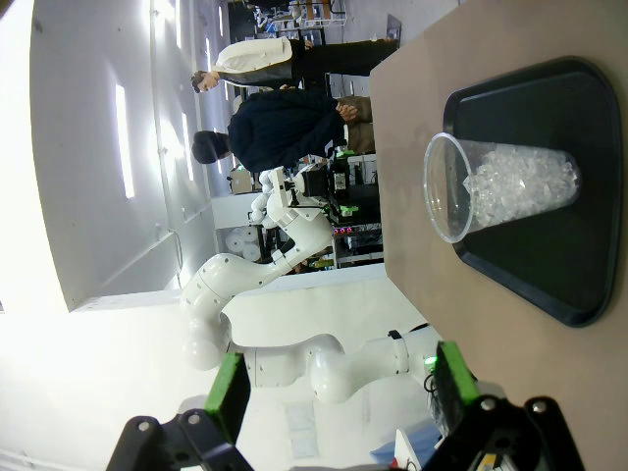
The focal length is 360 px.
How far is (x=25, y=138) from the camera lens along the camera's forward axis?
1.459 metres

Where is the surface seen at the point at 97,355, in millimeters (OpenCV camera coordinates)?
(-887, 460, 1286)

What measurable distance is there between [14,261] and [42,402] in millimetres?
781

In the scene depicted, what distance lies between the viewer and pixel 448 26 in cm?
49.5

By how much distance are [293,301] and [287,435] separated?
589mm

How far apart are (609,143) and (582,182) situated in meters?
0.059

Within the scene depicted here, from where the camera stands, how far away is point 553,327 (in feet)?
1.197

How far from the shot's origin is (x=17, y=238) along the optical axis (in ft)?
4.884

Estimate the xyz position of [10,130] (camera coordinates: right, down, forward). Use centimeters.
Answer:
(-169.2, -66.5, 144.2)

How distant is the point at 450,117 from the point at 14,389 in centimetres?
211.4

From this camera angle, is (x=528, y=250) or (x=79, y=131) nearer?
(x=528, y=250)

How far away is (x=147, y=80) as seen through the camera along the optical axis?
324.1 centimetres

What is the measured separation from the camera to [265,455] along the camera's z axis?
135.8 cm

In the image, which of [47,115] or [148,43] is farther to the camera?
[148,43]

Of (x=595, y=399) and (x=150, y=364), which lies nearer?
(x=595, y=399)

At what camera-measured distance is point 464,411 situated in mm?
88

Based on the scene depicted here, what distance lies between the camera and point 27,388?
1.278m

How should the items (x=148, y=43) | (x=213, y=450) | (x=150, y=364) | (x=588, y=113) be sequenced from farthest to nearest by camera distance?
(x=148, y=43)
(x=150, y=364)
(x=588, y=113)
(x=213, y=450)

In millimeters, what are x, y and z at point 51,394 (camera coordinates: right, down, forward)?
(-1221, 706, 1289)

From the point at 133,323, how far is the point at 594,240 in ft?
4.700

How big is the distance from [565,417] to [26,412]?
6.972 ft

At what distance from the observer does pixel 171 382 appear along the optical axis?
130.4 centimetres

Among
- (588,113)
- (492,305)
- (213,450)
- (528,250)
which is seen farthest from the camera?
(492,305)
